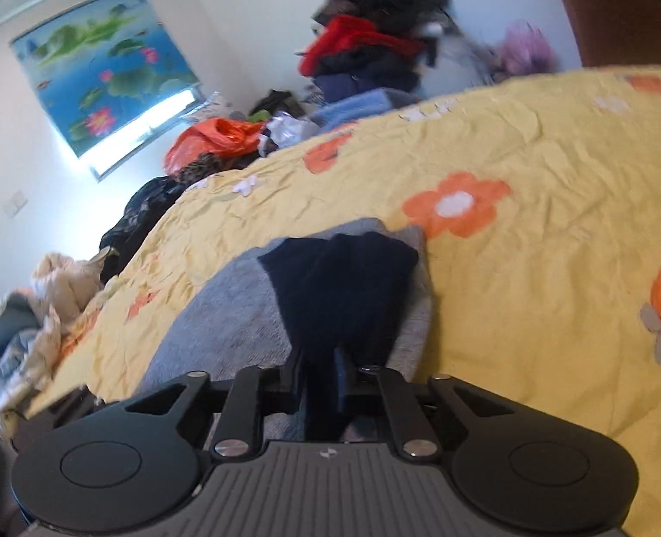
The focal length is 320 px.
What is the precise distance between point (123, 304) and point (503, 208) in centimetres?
55.3

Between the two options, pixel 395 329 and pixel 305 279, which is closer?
pixel 395 329

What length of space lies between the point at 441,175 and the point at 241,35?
290.2 centimetres

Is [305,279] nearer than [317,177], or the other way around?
[305,279]

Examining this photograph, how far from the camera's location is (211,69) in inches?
88.81

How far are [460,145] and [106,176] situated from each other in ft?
7.342

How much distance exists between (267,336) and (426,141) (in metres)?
0.326

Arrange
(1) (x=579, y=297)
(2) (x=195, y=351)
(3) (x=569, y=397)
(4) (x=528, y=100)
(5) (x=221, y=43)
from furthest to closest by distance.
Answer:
(5) (x=221, y=43)
(4) (x=528, y=100)
(2) (x=195, y=351)
(1) (x=579, y=297)
(3) (x=569, y=397)

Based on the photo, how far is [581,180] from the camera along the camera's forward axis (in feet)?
0.601

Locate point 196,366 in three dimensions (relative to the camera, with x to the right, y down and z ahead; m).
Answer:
(-0.076, 0.055, 0.165)

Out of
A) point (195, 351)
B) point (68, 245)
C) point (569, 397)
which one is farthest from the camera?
point (68, 245)

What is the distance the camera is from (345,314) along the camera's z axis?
137mm

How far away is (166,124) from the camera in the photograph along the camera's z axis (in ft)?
6.643

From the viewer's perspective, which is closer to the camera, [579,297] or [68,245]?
[579,297]

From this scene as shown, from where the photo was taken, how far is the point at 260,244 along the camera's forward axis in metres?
0.366

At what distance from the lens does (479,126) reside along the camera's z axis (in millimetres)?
331

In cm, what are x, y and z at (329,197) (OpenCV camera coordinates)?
(-0.1, -8.4, 37.4)

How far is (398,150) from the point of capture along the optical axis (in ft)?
1.262

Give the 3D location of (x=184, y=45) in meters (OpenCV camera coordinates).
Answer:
(-1.233, -1.919, 2.029)

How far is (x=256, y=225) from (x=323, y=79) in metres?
1.429

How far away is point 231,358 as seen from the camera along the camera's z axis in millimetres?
158

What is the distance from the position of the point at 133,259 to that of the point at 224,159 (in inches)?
16.76

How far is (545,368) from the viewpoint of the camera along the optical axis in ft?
0.378
